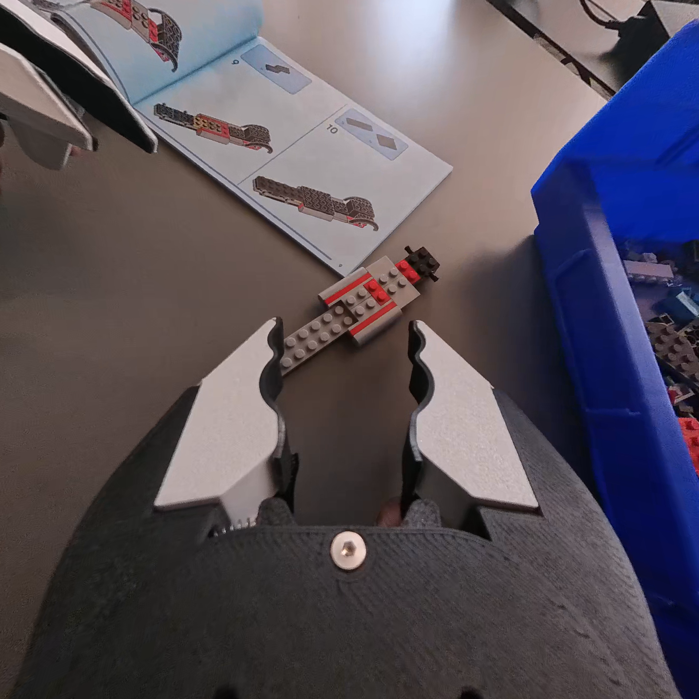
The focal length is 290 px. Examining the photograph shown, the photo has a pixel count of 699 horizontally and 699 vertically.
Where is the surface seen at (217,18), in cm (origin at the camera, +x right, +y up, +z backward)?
(-9.2, 23.2, -20.5)

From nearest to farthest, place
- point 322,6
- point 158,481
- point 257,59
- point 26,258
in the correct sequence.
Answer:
point 158,481 → point 26,258 → point 257,59 → point 322,6

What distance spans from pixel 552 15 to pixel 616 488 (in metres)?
0.443

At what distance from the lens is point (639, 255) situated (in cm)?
19.9

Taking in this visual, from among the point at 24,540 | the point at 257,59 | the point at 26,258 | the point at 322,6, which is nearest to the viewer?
the point at 24,540

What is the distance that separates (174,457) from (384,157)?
0.752ft

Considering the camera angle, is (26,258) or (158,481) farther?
(26,258)

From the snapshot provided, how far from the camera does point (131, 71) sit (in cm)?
18.8

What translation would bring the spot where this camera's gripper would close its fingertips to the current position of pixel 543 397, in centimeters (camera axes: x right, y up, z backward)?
(11.3, -4.2, -1.5)

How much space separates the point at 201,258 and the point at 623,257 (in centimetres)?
27.7

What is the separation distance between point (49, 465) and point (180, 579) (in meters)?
0.142

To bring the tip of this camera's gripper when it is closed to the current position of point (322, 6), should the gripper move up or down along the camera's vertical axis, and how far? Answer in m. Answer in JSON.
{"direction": "up", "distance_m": 0.293}

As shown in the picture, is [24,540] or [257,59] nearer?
[24,540]

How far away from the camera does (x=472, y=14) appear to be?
0.283 meters

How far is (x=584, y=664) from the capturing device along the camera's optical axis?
4.0cm

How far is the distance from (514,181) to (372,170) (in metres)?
0.107

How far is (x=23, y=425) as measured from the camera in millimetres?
138

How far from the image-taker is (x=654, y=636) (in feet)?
0.151

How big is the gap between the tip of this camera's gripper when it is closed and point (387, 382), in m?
0.041

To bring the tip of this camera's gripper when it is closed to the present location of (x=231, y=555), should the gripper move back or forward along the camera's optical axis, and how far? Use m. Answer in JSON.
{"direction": "back", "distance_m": 0.104}

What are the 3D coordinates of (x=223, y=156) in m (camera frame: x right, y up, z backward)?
(-0.085, 0.130, -0.198)

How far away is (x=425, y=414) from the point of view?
0.272ft

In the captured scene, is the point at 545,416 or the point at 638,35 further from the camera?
the point at 638,35

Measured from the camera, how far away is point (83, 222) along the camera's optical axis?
0.174 meters

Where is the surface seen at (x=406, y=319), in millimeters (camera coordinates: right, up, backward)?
(34, 18, -176)

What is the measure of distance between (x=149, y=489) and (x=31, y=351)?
14.9cm

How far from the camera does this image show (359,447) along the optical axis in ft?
0.492
